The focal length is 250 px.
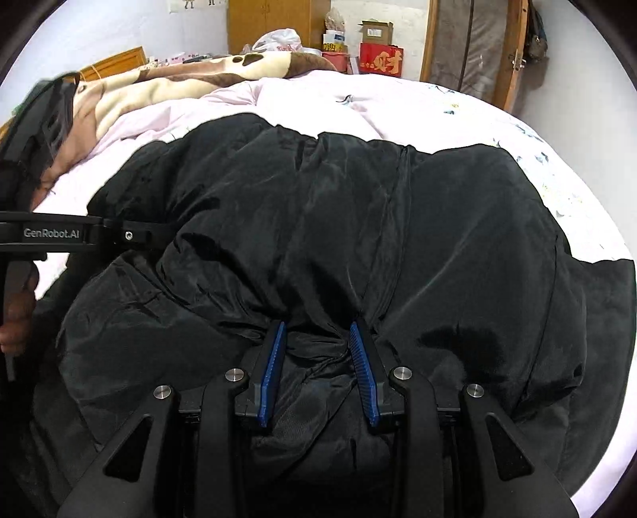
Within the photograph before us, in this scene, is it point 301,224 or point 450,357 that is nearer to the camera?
point 450,357

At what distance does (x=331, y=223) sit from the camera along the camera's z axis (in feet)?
0.414

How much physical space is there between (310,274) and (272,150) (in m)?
0.092

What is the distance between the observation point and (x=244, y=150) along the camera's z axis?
0.501 ft

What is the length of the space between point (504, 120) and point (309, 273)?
80.4 cm

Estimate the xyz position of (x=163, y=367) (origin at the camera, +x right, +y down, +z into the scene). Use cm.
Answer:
(-7.6, 4.9, 9.6)

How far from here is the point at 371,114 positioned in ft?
1.206

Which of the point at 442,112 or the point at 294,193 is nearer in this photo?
the point at 294,193

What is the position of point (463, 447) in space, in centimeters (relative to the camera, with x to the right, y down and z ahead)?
(4.4, 5.4, 4.9)

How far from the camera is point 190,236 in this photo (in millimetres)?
129

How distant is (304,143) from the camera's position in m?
0.159

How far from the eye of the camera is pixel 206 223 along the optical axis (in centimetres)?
13.0

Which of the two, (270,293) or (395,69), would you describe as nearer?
(270,293)

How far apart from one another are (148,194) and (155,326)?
11.5cm

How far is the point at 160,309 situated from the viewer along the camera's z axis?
4.53 inches

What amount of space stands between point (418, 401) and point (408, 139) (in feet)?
1.161

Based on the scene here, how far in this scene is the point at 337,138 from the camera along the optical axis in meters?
0.155

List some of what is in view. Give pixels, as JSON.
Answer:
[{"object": "door", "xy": [469, 43]}, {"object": "wooden cabinet", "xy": [274, 19]}]
